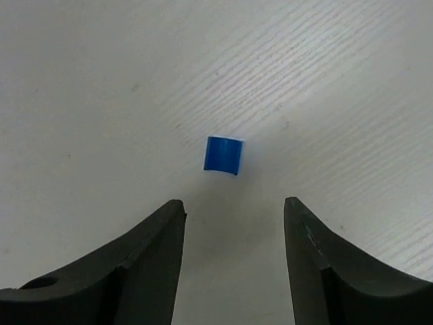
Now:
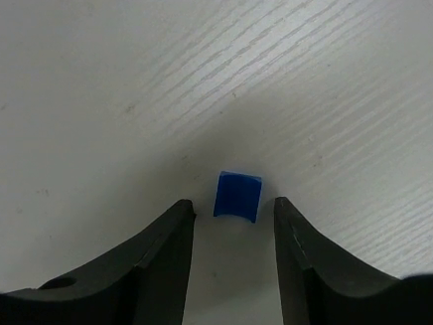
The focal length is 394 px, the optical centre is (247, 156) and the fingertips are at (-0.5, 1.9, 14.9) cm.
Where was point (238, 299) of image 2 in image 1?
[232, 251]
